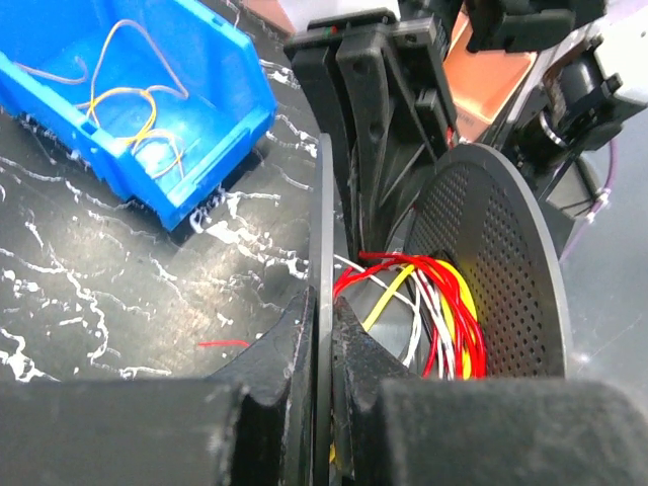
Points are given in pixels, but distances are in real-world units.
(1) Measure how far the spot at pixel (x=193, y=47) and the spot at pixel (x=305, y=191) are from each other.
Solution: roughly 17.1 cm
(2) Measure how far the spot at pixel (x=598, y=264) and the spot at pixel (x=25, y=287) are from each other.
Solution: roughly 58.6 cm
(3) Measure how far the spot at pixel (x=169, y=412) and the spot at pixel (x=87, y=243) are from each other.
Solution: roughly 41.5 cm
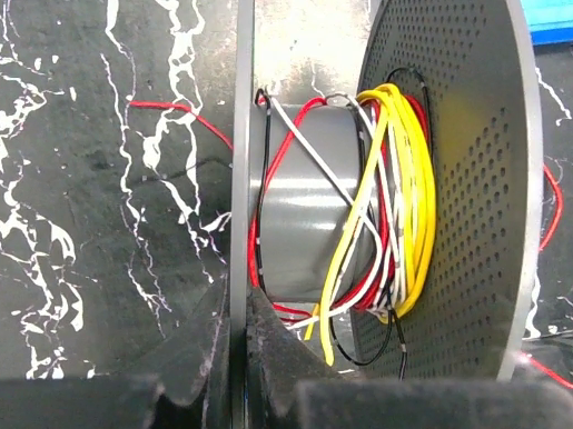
(4) Measure how far the spot at pixel (x=392, y=18) and the spot at pixel (x=563, y=371) are from each other.
Solution: roughly 31.4 cm
(5) Measure how far the spot at pixel (x=433, y=179) and the spot at pixel (x=408, y=149) are from each other.
Solution: roughly 1.2 cm
(6) Measure how far the spot at pixel (x=428, y=287) and the spot at pixel (x=571, y=148) are from each other.
Solution: roughly 25.6 cm
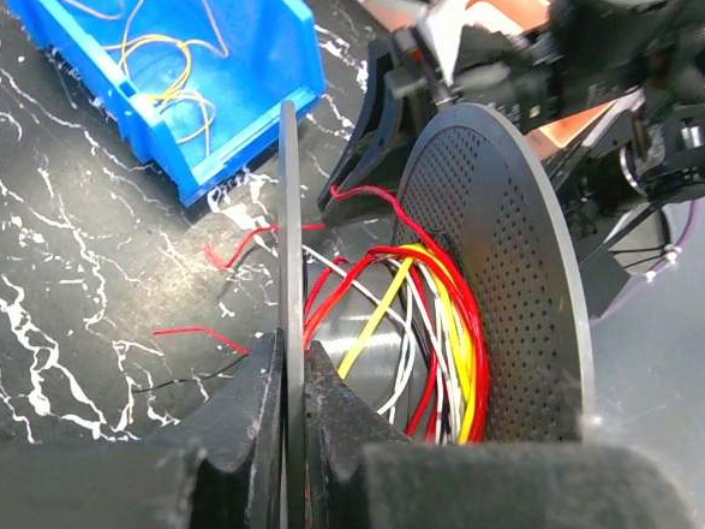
(7) Measure how far the spot at pixel (x=4, y=143) and the spot at pixel (x=571, y=217) are from each other.
Solution: roughly 53.3 cm
(8) Measure how far the spot at pixel (x=613, y=423) and the spot at pixel (x=226, y=374) are from each other.
Solution: roughly 37.5 cm
(9) Measure how far the spot at pixel (x=173, y=498) and the spot at pixel (x=619, y=198) are from each other.
Solution: roughly 57.2 cm
